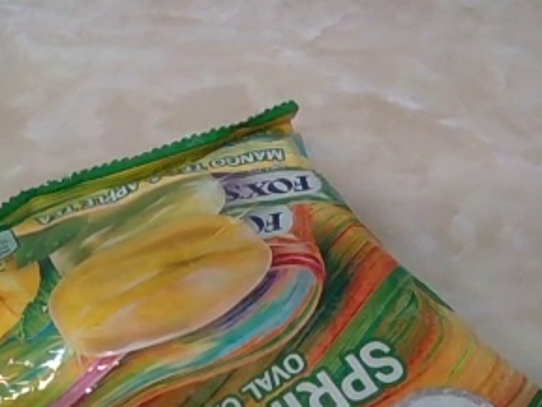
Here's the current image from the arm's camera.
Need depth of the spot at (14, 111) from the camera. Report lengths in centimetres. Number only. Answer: 27.2
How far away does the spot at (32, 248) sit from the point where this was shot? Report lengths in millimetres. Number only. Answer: 188
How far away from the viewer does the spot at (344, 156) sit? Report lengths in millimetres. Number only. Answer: 257
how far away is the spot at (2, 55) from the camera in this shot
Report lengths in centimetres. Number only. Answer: 29.6
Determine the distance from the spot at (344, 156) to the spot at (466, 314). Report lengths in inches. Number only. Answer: 2.9
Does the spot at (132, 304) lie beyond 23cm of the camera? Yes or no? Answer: No.
